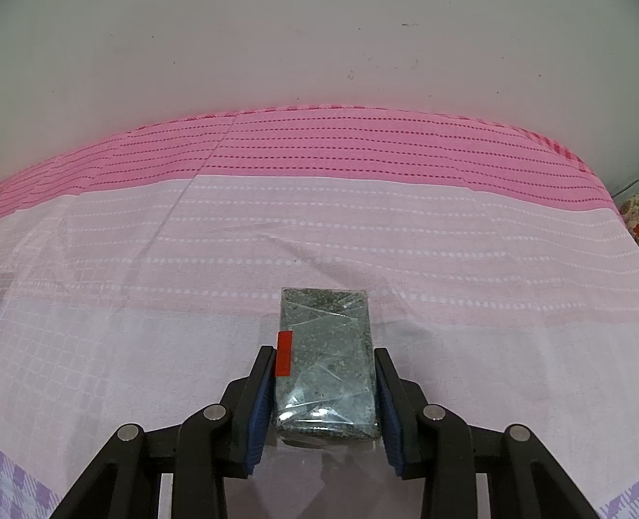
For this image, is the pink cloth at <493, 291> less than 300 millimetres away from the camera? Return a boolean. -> True
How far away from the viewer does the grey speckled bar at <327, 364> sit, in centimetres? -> Around 9.8 centimetres.
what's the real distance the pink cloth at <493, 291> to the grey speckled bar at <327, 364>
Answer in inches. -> 4.4 inches
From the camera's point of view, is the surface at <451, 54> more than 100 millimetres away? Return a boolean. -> True
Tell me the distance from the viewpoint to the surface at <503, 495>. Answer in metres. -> Looks like 0.044 metres.
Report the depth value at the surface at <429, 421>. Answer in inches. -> Depth: 2.7 inches.
